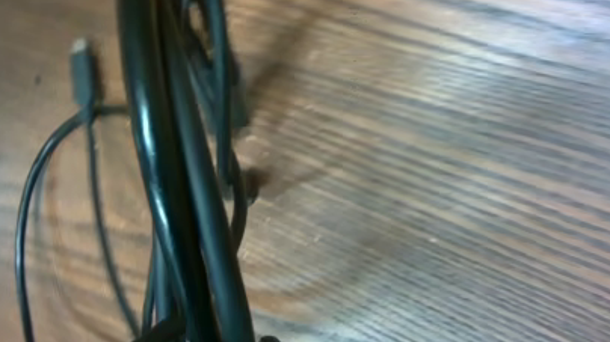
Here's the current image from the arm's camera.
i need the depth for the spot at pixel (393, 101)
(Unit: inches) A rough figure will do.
7 inches

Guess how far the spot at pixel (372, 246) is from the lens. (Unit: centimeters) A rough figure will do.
18 centimeters

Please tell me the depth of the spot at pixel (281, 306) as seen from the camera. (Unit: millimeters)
201 millimeters

